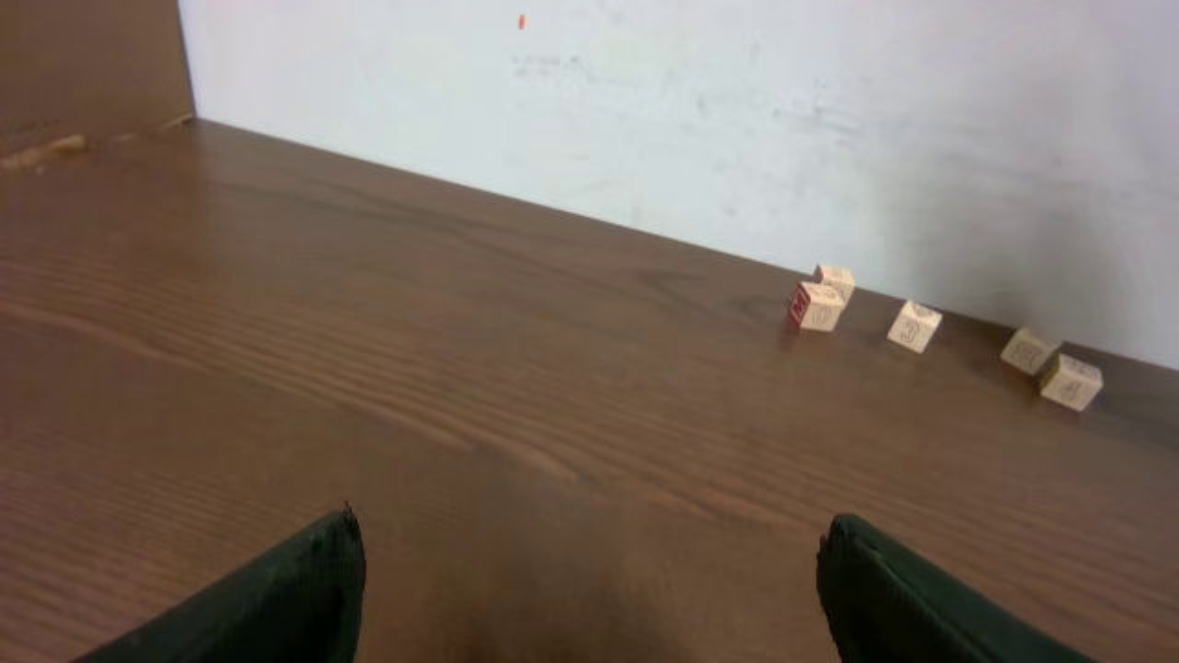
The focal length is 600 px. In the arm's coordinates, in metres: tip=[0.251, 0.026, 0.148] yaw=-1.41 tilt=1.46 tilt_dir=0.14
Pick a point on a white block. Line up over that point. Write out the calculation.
White block: at (817, 304)
Going straight down, the gripper lands: below the image
Offset right in the image ≈ 0.212 m
Offset up in the image ≈ 0.369 m
Image right, in the arm's axes = (cos(yaw), sin(yaw)) = (cos(-1.41), sin(-1.41)) = (0.160, -0.987)
Image up, in the arm's axes = (-sin(yaw), cos(yaw)) = (0.987, 0.160)
Move = offset right × image right + offset up × image up = 0.212 × (0.160, -0.987) + 0.369 × (0.987, 0.160) = (0.398, -0.150) m
Goal = tip + move = (0.251, 0.026) + (0.398, -0.150) = (0.649, -0.124) m
Length of the move = √(0.398² + (-0.150)²) = 0.425 m
Lined up before moving (within 0.02 m)? 0.425 ≥ 0.02, so no
